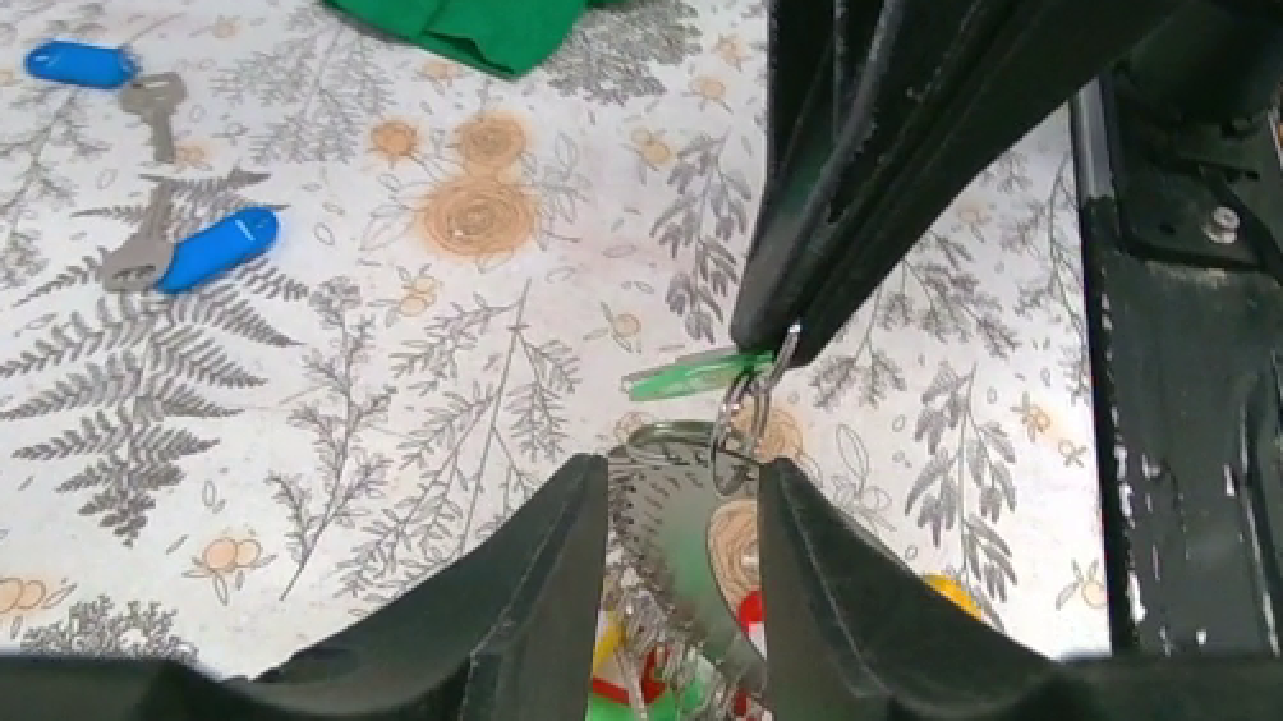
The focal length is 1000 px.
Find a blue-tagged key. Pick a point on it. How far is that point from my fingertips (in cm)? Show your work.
Where the fingertips would meet: at (675, 472), depth: about 14.9 cm
Blue-tagged key: at (244, 233), depth: about 36.2 cm
Forward = object depth - fingertip depth = 36.2 - 14.9 = 21.3 cm
Right of the fingertips: about -16.3 cm
Down from the fingertips: about -6.0 cm
Distance = sqrt(forward^2 + right^2 + down^2) = sqrt(21.3^2 + (-16.3)^2 + (-6.0)^2) = 27.5 cm
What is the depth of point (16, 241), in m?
0.359
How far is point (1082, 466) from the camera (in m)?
0.335
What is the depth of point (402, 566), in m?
0.298
